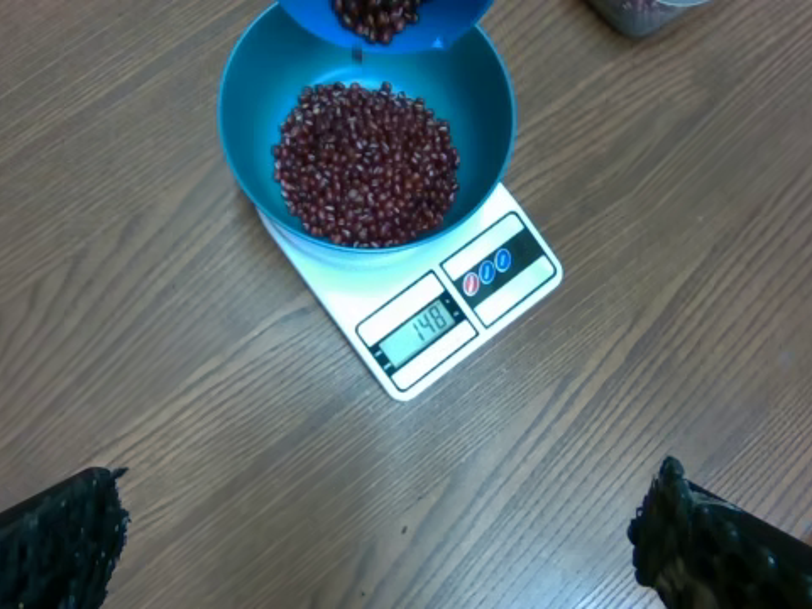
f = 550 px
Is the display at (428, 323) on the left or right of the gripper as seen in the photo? right
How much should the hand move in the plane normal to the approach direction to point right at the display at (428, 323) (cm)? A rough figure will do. right: 3, then down: 10
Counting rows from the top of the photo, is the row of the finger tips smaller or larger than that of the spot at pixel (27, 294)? larger
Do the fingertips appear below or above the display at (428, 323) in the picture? below
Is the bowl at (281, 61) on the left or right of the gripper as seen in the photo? left
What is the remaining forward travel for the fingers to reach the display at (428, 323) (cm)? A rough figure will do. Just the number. 26
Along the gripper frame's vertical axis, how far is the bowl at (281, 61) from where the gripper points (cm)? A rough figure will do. up: 6
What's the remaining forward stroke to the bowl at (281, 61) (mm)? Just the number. 302
